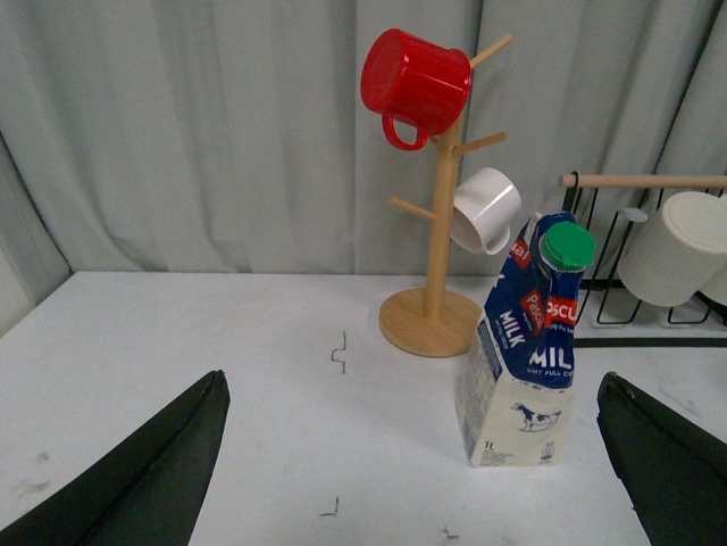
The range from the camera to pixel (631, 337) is 528 millimeters.
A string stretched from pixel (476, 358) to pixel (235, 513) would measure 225 millimeters.
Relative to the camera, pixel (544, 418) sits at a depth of 336 millimeters.
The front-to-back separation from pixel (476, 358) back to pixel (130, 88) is 99 millimeters.
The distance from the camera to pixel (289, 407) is 433 millimeters.
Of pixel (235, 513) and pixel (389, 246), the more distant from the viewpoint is pixel (389, 246).
